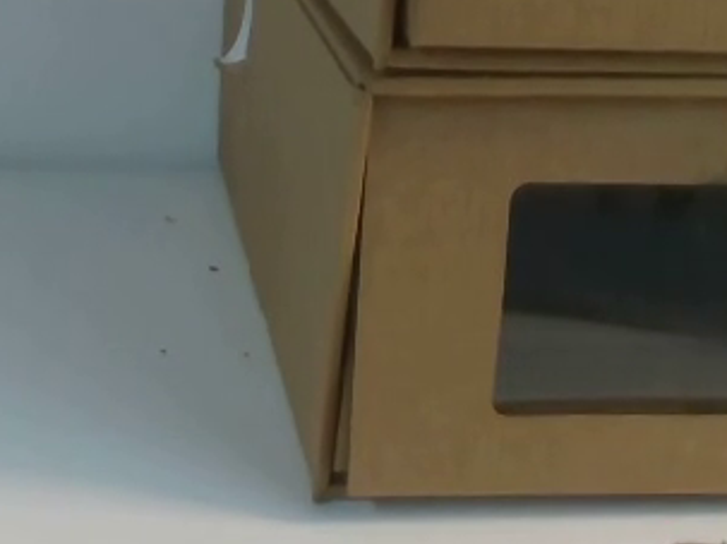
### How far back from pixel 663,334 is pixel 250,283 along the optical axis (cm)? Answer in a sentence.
In this image, pixel 250,283 is behind pixel 663,334 by roughly 13.7 cm.

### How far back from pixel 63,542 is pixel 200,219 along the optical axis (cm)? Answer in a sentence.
In this image, pixel 200,219 is behind pixel 63,542 by roughly 24.6 cm.

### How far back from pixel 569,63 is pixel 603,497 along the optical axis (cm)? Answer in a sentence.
In this image, pixel 603,497 is behind pixel 569,63 by roughly 7.6 cm.

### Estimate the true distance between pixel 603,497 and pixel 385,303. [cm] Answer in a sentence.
Taking depth into account, pixel 603,497 and pixel 385,303 are 11.0 cm apart.

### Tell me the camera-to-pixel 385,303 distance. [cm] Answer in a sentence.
In this image, the depth of pixel 385,303 is roughly 43.9 cm.

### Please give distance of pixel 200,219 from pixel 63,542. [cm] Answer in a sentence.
The distance of pixel 200,219 from pixel 63,542 is about 26.9 cm.

